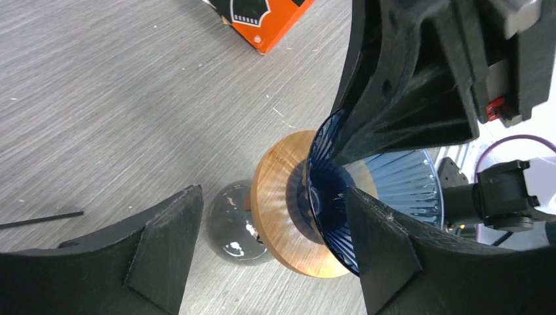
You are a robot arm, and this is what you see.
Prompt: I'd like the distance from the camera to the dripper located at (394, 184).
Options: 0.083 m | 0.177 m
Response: 0.177 m

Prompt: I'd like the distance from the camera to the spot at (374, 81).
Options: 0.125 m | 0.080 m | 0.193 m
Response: 0.125 m

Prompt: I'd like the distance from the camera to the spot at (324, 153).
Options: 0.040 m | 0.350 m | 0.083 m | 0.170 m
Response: 0.170 m

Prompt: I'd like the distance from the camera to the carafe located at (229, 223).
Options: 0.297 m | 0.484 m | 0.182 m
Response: 0.297 m

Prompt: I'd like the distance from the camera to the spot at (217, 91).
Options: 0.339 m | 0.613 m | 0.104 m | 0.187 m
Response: 0.339 m

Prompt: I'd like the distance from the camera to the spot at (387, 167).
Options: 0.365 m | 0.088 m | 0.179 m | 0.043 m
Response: 0.179 m

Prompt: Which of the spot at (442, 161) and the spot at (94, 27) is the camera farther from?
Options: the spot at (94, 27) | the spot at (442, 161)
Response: the spot at (442, 161)

